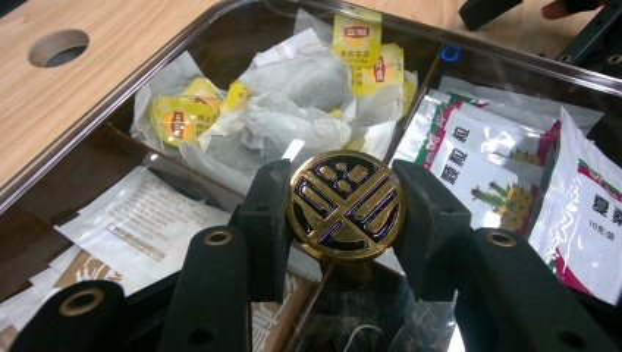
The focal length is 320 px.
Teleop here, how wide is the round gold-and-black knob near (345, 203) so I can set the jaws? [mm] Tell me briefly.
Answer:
The true width of the round gold-and-black knob near (345, 203) is 29 mm.
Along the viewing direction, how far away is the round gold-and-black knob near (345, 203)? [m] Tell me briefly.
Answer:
The round gold-and-black knob near (345, 203) sits 0.078 m from the camera.
